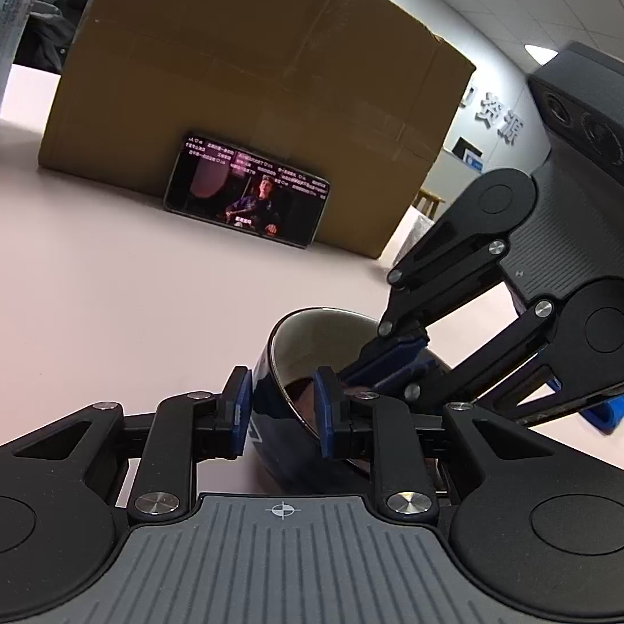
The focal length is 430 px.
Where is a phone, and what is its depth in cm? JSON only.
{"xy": [247, 189], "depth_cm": 44.8}
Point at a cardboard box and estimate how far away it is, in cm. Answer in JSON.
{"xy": [250, 89], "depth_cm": 41.2}
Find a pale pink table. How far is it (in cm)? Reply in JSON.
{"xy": [25, 250], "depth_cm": 25.6}
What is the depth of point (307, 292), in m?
0.396
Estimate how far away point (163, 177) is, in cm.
43.3
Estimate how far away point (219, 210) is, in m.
0.443
